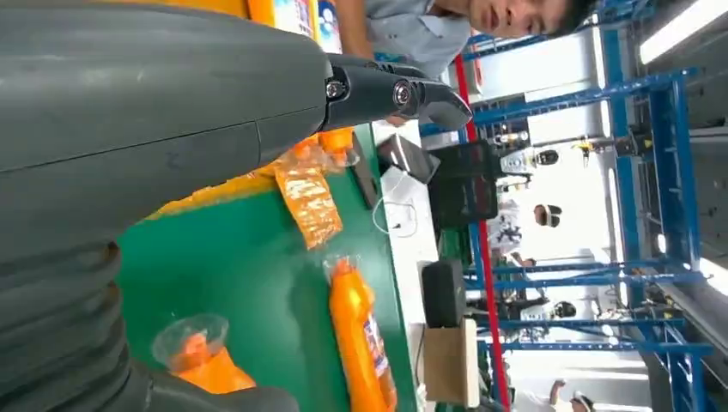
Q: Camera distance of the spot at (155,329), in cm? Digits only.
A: 32.8
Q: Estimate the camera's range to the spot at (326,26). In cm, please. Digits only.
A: 55.7
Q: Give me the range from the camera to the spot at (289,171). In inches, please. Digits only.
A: 20.1
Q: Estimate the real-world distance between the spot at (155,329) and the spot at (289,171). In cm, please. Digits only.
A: 25.7
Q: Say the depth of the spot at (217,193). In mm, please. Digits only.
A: 411
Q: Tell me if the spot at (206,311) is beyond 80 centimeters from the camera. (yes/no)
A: No
